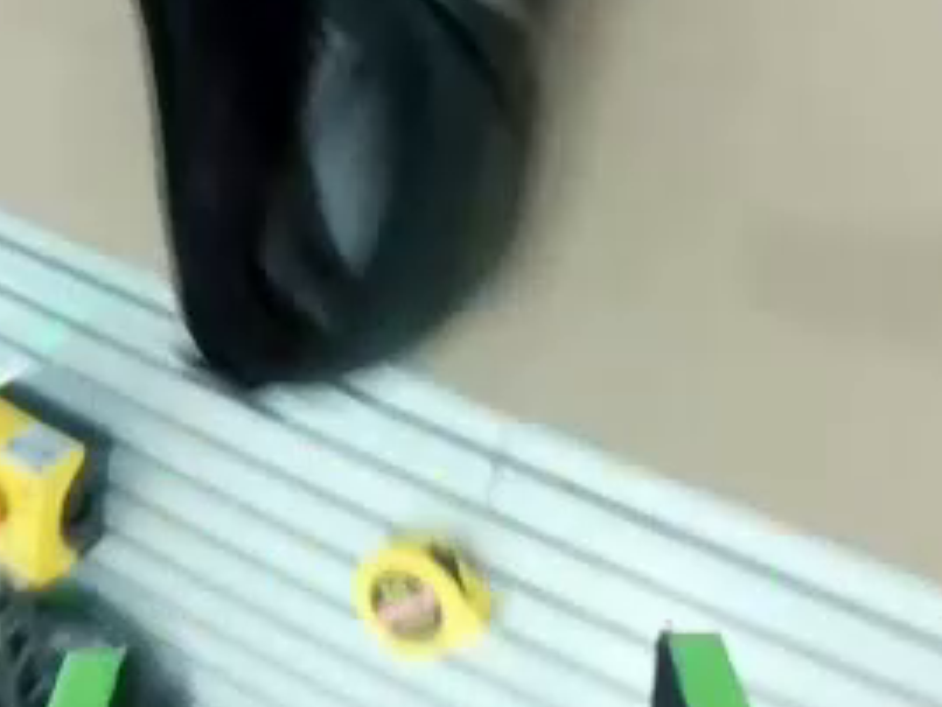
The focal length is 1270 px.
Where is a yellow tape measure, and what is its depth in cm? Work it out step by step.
Pixel: (421, 600)
Endpoints: (378, 554), (467, 643)
Span in the image = √((467 - 378)² + (643 - 554)²) = 126 px
Actual span ≈ 5.8 cm
Depth = focal length × actual span / span in the image = 1270 × 5.8 / 126 = 58.5 cm
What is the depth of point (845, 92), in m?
0.291
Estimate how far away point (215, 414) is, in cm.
63.1
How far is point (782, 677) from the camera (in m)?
0.515
